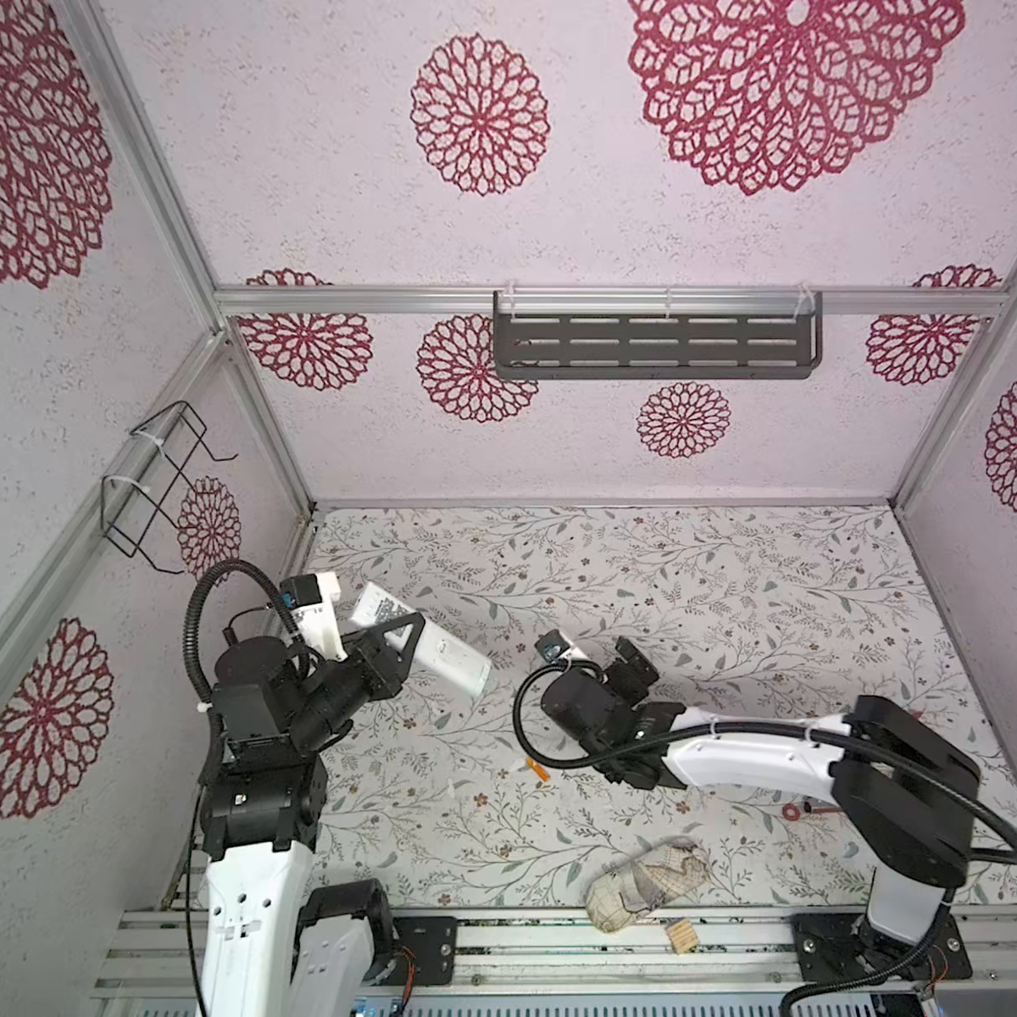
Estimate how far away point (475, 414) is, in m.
1.13
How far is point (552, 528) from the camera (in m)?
1.20
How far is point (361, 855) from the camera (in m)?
0.83
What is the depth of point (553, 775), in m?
0.90
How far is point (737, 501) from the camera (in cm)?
127.7
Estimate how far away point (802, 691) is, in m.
0.98
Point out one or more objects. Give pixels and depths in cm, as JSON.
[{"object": "crumpled patterned cloth", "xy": [652, 877], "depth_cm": 77.6}]
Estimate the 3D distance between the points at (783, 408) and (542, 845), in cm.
82.8
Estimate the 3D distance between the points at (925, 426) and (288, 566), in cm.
121.0
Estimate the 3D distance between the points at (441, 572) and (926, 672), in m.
0.82
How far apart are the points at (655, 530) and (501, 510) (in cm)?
30.2
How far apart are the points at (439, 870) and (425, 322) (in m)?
0.80
